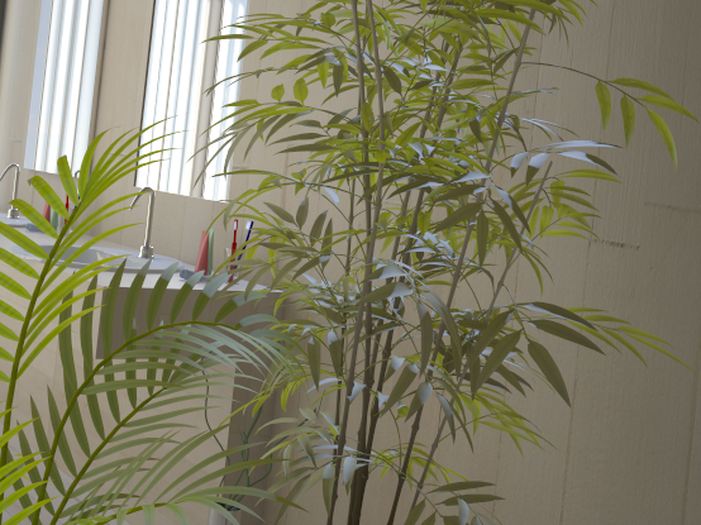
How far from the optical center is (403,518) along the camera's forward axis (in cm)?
259

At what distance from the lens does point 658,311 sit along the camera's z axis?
2048 millimetres

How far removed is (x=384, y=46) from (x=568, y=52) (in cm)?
60

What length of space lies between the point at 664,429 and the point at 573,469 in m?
0.23

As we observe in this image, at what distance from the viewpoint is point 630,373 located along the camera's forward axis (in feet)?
6.87

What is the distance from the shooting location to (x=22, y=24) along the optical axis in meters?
4.81

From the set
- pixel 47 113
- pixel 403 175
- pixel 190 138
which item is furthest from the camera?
pixel 47 113

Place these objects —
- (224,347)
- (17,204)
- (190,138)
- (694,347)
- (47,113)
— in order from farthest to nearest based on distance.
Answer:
1. (47,113)
2. (190,138)
3. (224,347)
4. (694,347)
5. (17,204)

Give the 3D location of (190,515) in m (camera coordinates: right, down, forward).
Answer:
(-0.44, 0.68, 3.10)

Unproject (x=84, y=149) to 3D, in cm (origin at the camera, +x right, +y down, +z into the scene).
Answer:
(-99, -42, 411)

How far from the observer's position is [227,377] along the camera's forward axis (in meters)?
2.98

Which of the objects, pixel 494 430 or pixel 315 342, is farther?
pixel 494 430

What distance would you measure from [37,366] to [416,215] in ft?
8.51

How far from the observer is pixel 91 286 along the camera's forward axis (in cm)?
154

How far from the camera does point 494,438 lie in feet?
7.77

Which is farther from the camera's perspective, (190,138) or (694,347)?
(190,138)

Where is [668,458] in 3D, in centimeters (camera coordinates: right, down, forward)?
(55, 33, 203)

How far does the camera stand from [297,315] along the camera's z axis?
9.72 ft

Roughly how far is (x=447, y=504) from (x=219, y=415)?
1.35 m

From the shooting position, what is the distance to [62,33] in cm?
435

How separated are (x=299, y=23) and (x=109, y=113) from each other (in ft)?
8.51

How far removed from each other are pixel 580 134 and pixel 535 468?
2.16 ft

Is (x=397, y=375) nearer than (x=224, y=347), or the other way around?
(x=397, y=375)
